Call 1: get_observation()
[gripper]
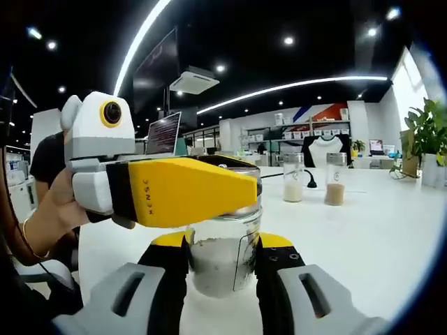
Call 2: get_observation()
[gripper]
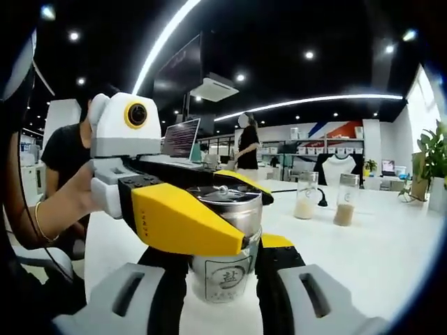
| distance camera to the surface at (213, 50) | 2109 millimeters. |
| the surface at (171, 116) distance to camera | 5056 millimeters. |
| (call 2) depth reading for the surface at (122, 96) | 102 millimeters. |
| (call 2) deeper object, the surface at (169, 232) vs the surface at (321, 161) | The surface at (321, 161). |
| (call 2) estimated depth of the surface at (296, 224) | 289 millimeters. |
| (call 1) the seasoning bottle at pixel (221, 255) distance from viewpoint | 74 millimeters. |
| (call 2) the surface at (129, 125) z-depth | 113 millimeters. |
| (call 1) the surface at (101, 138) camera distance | 91 millimeters. |
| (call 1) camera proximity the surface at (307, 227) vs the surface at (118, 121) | The surface at (118, 121). |
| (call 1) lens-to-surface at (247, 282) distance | 83 millimeters. |
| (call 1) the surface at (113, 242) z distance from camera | 173 millimeters. |
